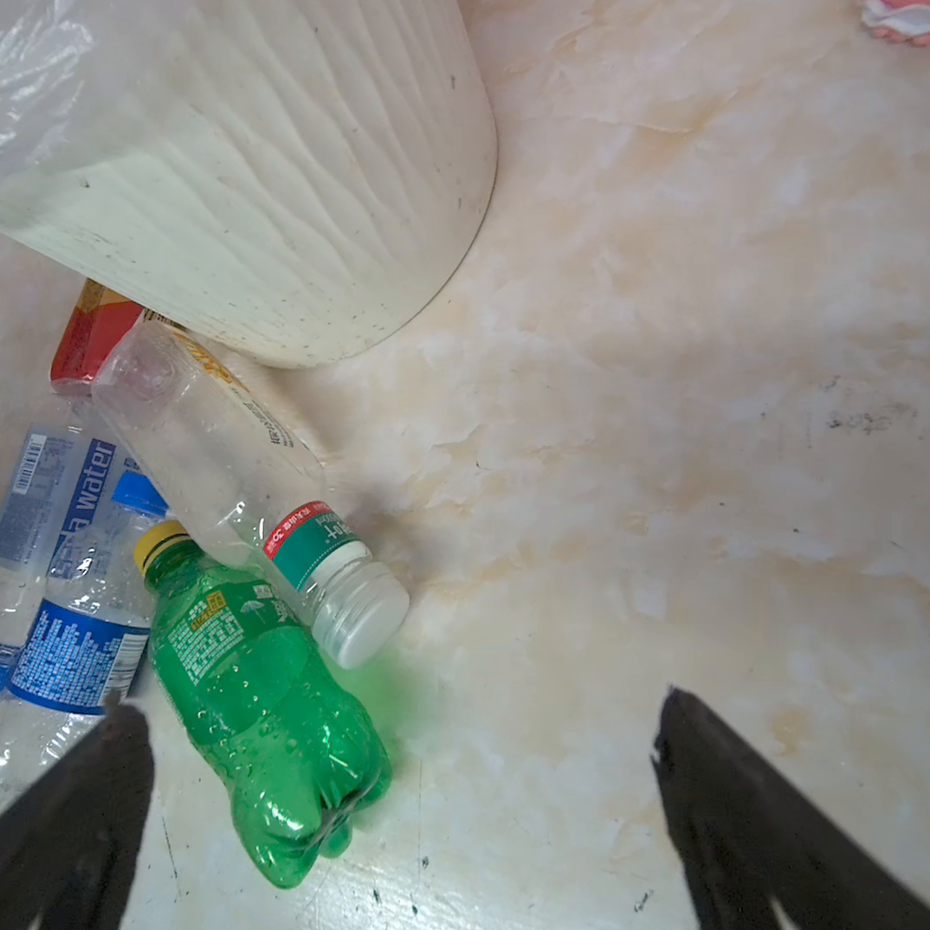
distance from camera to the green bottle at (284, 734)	9.0 in
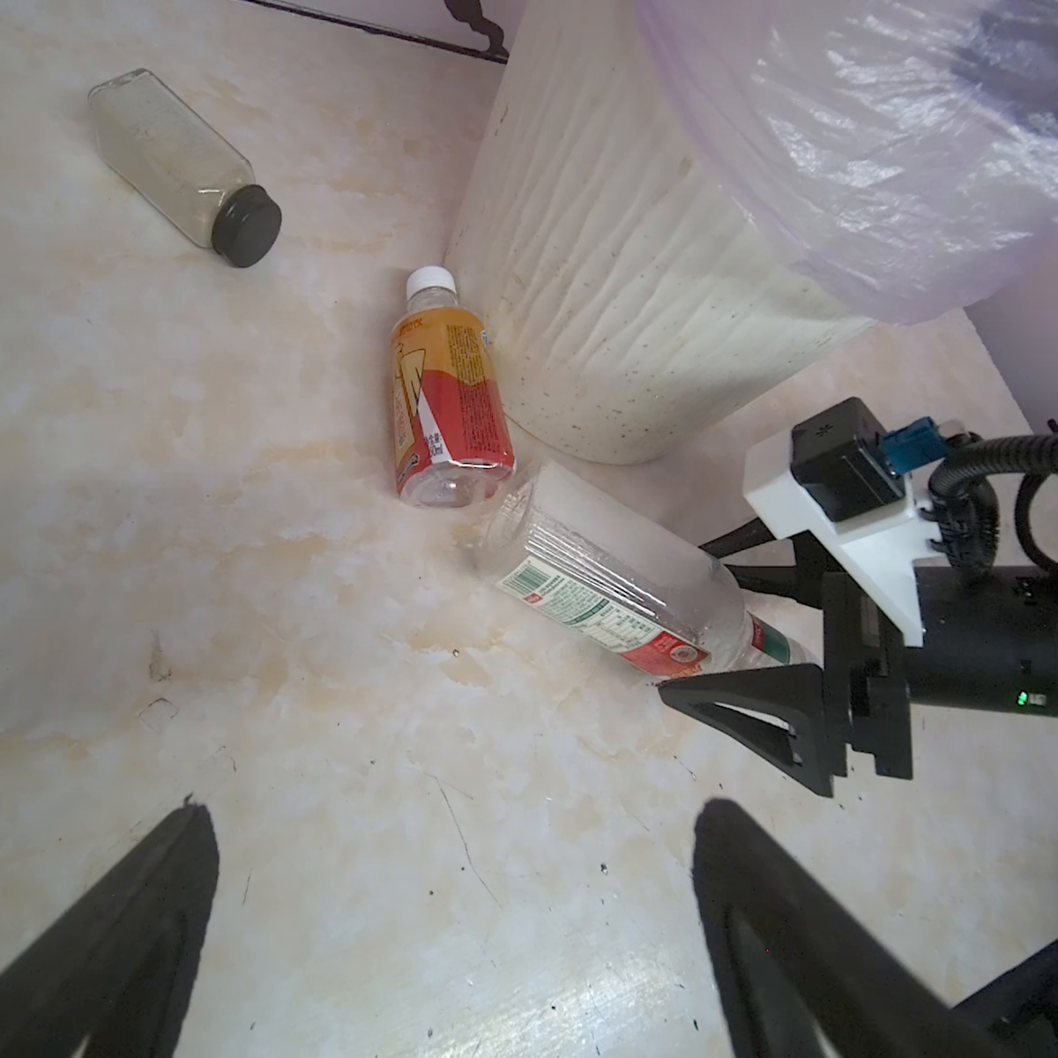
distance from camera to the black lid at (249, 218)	12.9 in
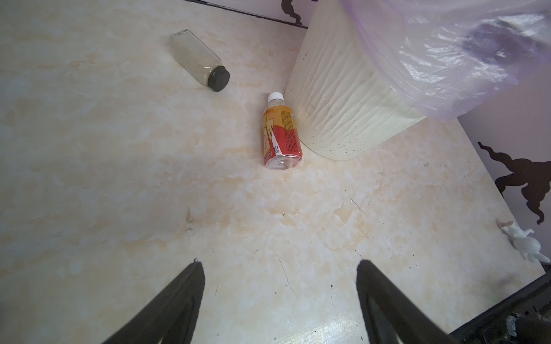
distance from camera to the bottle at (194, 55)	13.0 in
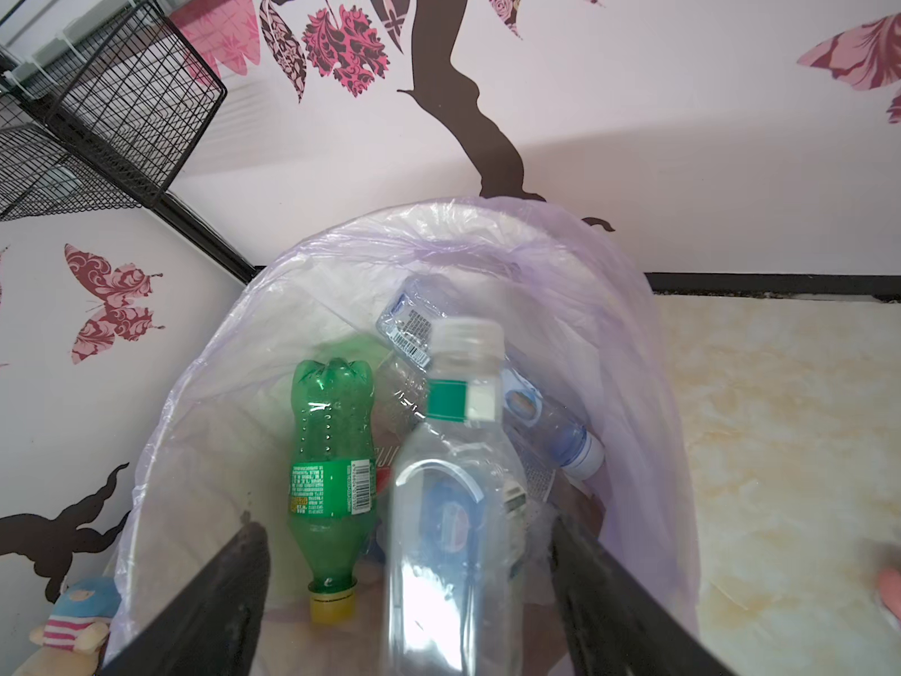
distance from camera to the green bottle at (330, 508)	10.1 in
